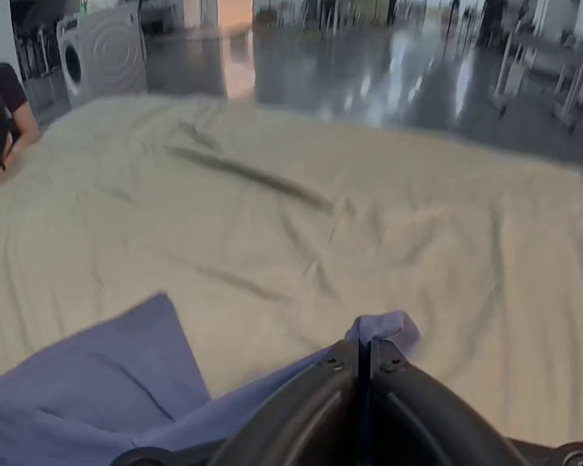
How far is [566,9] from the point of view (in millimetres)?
2625

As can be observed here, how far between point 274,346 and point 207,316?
0.081 metres

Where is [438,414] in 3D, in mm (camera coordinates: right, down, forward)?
(32, 44, 60)

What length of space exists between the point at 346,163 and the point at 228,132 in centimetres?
28.5

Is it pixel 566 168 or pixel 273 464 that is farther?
pixel 566 168

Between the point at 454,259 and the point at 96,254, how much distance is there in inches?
19.40

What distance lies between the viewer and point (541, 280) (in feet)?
1.035

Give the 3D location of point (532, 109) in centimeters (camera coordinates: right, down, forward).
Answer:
(230.9, -122.2, 224.8)

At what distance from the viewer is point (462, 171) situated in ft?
1.682

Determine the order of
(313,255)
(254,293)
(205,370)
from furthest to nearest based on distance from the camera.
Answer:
(313,255) → (254,293) → (205,370)

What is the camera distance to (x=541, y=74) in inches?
134.39

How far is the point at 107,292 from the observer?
35.5 cm

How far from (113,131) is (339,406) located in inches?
34.89

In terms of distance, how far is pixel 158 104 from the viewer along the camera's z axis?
872mm

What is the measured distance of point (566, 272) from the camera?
315 millimetres

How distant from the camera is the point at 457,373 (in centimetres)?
25.5

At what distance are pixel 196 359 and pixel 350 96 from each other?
8.178ft

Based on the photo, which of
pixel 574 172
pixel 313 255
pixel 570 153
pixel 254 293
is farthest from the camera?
pixel 570 153

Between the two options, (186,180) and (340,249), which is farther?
(186,180)

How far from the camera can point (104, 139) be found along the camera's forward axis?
0.703m

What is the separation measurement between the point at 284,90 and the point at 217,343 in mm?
2584

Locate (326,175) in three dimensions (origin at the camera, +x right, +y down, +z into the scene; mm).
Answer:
(58, -96, 514)

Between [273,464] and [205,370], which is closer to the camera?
[273,464]
